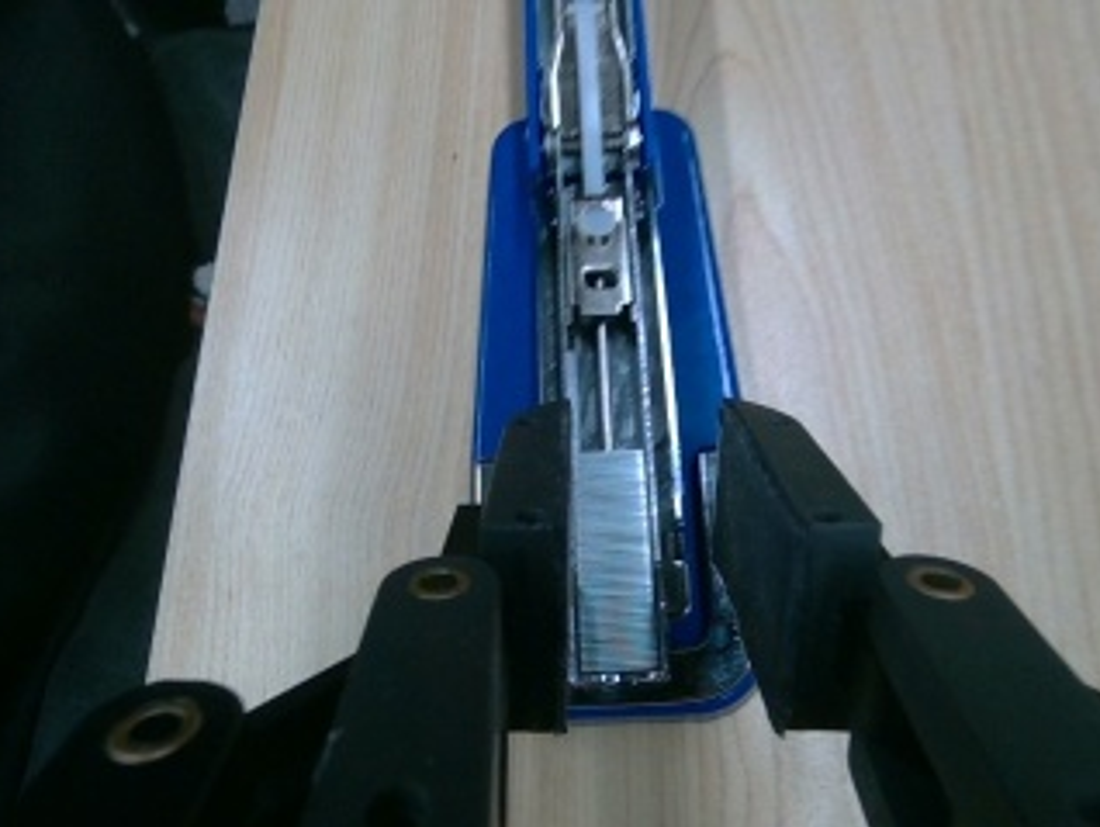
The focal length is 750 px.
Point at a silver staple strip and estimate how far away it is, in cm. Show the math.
Pixel: (620, 562)
Edge pixels: (607, 450), (618, 671)
Size in the image = √((618 - 607)² + (671 - 450)²) = 221 px
True size ≈ 3.6 cm
Distance from the camera = focal length · true size / size in the image = 750 · 3.6 / 221 = 12.2 cm
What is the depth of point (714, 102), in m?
0.187
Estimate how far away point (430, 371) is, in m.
0.171
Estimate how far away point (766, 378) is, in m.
0.165
